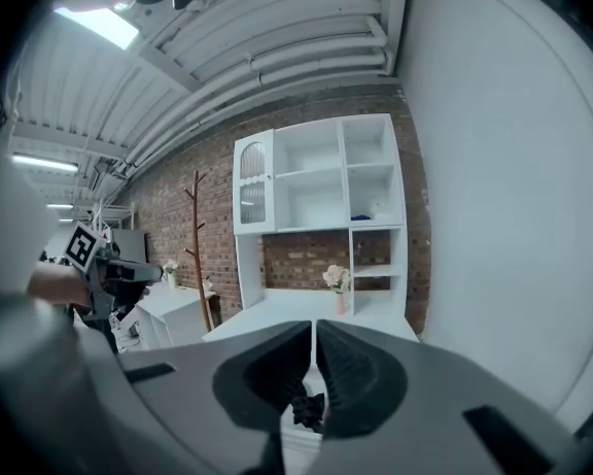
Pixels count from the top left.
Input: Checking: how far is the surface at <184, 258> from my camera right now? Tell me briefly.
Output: Maybe 1.60 m.
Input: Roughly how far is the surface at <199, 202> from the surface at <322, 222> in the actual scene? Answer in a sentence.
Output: It comes to 1.32 m.
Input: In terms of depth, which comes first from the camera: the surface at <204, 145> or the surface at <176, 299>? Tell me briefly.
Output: The surface at <176, 299>.
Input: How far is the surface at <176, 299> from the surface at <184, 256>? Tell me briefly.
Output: approx 0.58 m
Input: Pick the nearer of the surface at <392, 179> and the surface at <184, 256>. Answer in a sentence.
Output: The closer one is the surface at <392, 179>.
